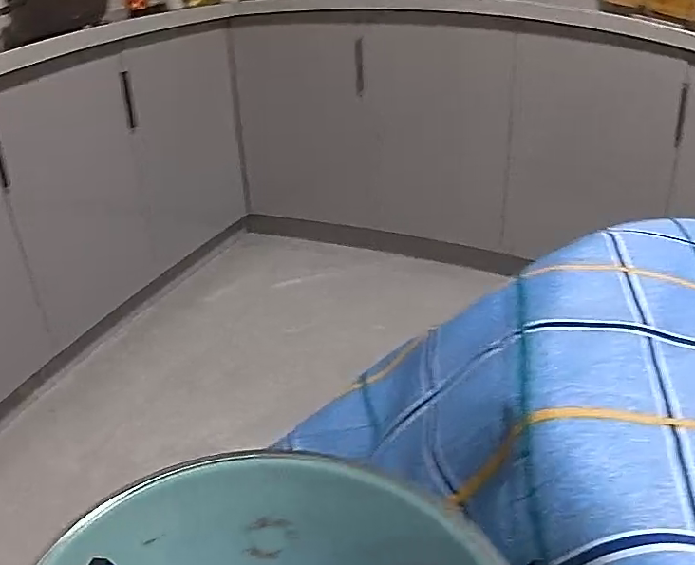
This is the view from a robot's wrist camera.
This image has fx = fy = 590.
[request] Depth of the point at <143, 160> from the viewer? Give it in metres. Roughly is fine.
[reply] 1.44 metres, roughly.
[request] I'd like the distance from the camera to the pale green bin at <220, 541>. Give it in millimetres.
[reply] That's 283 millimetres.
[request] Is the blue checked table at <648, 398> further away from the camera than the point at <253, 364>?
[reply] Nope.
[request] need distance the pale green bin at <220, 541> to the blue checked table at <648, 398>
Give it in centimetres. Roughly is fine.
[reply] The distance is about 24 centimetres.
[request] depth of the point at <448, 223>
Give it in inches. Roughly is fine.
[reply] The point at <448, 223> sits about 66 inches away.
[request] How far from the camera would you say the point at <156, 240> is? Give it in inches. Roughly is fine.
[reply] It's about 61 inches away.
